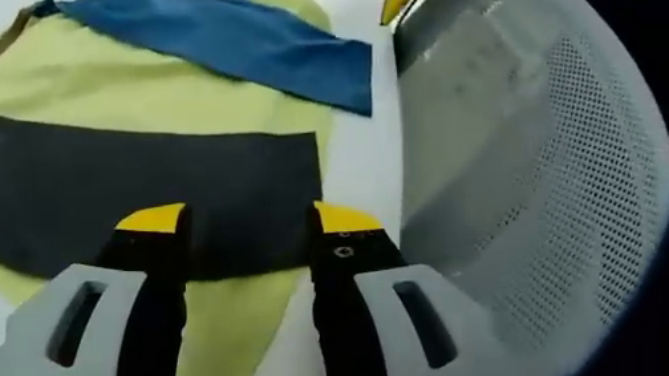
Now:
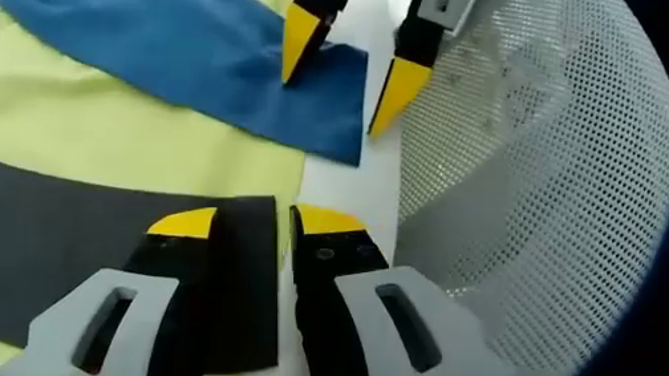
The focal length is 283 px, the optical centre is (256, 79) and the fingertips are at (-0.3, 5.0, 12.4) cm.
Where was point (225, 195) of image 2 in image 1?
[279, 133]
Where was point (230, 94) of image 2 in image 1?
[277, 71]
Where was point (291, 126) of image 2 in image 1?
[322, 90]
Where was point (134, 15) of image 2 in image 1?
[197, 20]
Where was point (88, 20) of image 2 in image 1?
[158, 23]
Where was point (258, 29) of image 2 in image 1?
[293, 30]
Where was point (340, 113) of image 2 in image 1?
[355, 82]
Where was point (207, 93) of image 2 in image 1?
[260, 71]
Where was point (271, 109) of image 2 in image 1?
[307, 80]
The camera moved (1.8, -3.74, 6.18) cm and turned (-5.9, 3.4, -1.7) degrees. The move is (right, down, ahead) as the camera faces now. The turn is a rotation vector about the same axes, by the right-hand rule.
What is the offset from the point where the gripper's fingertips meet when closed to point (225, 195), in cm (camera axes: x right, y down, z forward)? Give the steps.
In image 1: (279, 133)
Lens distortion: small
With the camera's turn undone = (279, 133) rotated by (5.9, -3.4, 1.7) degrees = (261, 104)
Disparity in y = 104 − 195 = -91 px
Pixels from centre = 104 − 79 = 25 px
Depth = (focal length × move down − pixels from centre × move ahead) / disparity = (283 × (-3.74) − 25 × 6.18) / (-91) = (-1058.42 − 154.5) / (-91) = -1212.92 / (-91) = 13.3 cm
Right of the camera ≈ -1.6 cm
Down from the camera ≈ 5.8 cm
Offset = (right, down, depth) − fingertips = (-1.6, 5.8, 13.3) − (-0.3, 5.0, 12.4) = (-1.3, 0.8, 0.9) cm
Would closing now pinch that exact spot? maybe
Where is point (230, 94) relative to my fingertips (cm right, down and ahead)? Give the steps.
In image 1: (277, 71)
Lens distortion: small
With the camera's turn undone = (277, 71) rotated by (5.9, -3.4, 1.7) degrees = (261, 42)
Disparity in y = 42 − 94 = -52 px
Pixels from centre = 42 − 79 = -37 px
Depth = (focal length × move down − pixels from centre × move ahead) / disparity = (283 × (-3.74) − (-37) × 6.18) / (-52) = (-1058.42 − (-228.66)) / (-52) = -829.76 / (-52) = 16.0 cm
Right of the camera = (x − centre x) × depth / focal length = (230 − 256) × 16.0 / 283 = -1.5 cm
Down from the camera = (y − centre y) × depth / focal length = (94 − 79) × 16.0 / 283 = 0.8 cm
Offset = (right, down, depth) − fingertips = (-1.5, 0.8, 16.0) − (-0.3, 5.0, 12.4) = (-1.2, -4.2, 3.6) cm
Would closing now pinch that exact spot? no
